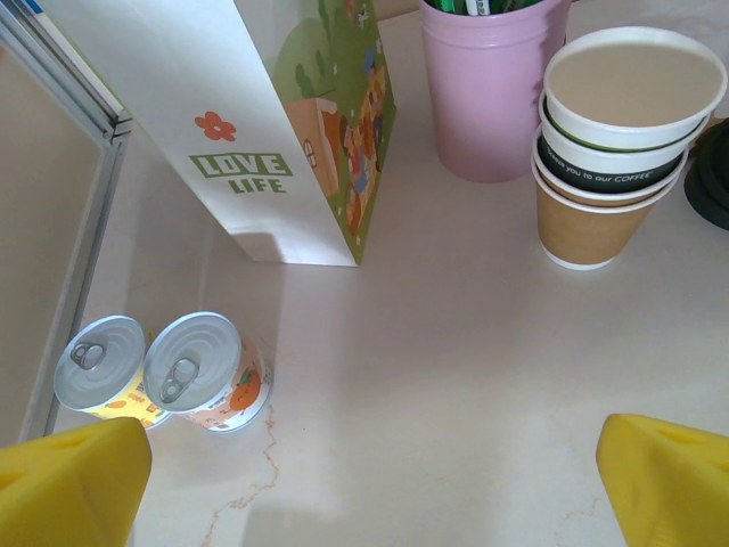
Q: Measured horizontally, which side edge of the photo is a shorter distance from the small tin @ column 206, row 375: right or left?
A: Left
Q: Suppose the small tin @ column 206, row 375 gets nudged to the left in the picture; would it end up more centred?
A: No
